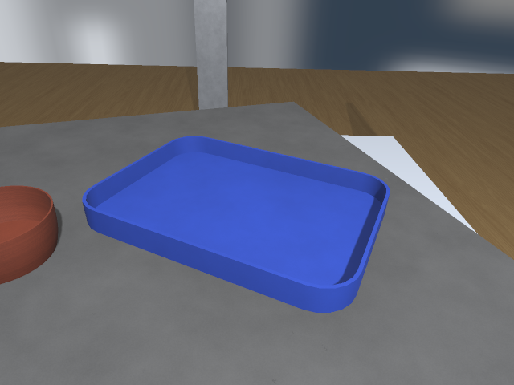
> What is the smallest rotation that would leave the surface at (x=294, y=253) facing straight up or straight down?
Roughly 0°.
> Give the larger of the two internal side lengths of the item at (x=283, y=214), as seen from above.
Roughly 234 mm.
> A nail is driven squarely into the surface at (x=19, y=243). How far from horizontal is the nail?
Roughly 1°.
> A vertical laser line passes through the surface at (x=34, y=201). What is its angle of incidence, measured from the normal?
Roughly 86°.
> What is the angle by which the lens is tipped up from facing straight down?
Roughly 59°.
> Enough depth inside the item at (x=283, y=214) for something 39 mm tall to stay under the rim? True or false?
False.
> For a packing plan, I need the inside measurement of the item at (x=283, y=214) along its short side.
Roughly 167 mm.
